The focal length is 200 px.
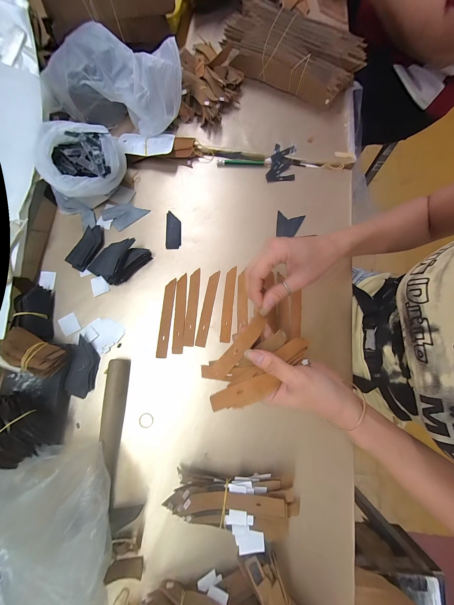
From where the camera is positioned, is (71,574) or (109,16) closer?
(71,574)

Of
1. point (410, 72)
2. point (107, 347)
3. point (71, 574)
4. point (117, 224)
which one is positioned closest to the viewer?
point (71, 574)

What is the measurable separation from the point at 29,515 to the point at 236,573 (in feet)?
0.816

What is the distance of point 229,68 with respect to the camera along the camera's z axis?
394 millimetres

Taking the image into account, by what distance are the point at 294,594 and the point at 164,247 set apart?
0.498m

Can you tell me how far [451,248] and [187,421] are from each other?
370mm

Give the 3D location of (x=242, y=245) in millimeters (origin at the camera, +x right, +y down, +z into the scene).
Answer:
(27, -98, 348)

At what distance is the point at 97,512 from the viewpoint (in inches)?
8.82

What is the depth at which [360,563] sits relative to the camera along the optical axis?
0.439 m

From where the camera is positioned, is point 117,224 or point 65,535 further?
point 117,224

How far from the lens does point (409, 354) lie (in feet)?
0.723

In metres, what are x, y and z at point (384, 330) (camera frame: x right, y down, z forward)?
(0.233, 0.041, 0.298)

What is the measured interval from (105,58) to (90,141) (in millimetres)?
139

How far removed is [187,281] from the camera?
1.097ft

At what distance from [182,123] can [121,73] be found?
108 millimetres

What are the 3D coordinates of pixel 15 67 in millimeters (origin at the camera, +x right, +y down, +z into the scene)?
(-331, -368, 315)

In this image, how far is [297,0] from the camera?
45.5 cm

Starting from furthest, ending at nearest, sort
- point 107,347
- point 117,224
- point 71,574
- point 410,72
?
point 410,72
point 117,224
point 107,347
point 71,574

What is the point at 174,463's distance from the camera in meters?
0.279

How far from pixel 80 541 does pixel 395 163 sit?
2.246 metres

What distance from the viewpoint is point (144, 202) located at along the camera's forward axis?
1.180 ft

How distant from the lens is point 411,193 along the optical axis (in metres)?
1.564
